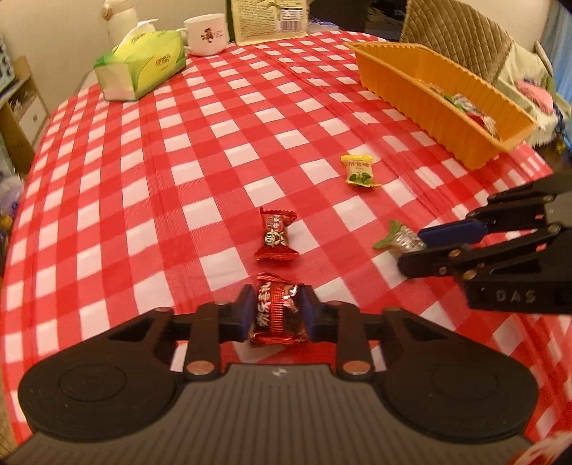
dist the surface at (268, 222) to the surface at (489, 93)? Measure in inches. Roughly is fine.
17 inches.
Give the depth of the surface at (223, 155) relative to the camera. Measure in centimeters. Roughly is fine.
26 centimeters.
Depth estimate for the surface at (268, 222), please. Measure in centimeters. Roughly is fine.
19 centimeters.
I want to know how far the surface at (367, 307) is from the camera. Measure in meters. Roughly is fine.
0.17 meters.
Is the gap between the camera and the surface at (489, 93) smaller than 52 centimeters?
Yes.
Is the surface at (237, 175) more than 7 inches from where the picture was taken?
Yes.
